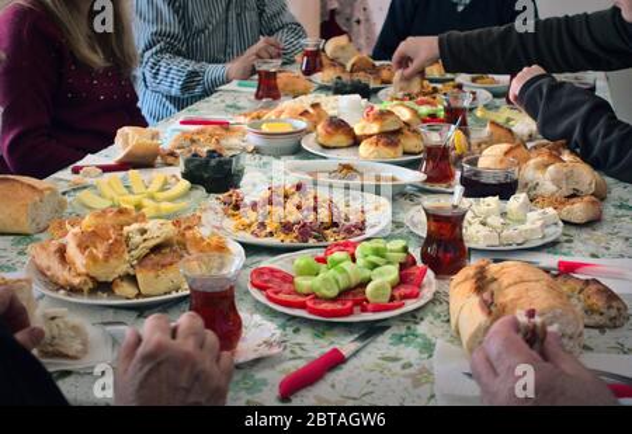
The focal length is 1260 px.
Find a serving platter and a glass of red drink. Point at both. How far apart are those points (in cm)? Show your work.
Serving platter: pixel (350, 319), depth ≈ 131.4 cm
Glass of red drink: pixel (216, 292), depth ≈ 126.7 cm
Gap across the image ≈ 13.9 cm
Depth gap = 131.4 - 126.7 = 4.7 cm
Straight-line distance = √(gap across the image² + depth gap²) = √(13.9² + 4.7²) = 14.7 cm
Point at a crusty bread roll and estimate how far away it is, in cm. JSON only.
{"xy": [509, 298], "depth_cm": 125.4}
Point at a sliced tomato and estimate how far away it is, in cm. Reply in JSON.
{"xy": [330, 308], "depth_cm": 132.0}
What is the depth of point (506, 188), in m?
1.701
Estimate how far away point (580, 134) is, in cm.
182.5
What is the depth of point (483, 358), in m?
1.165
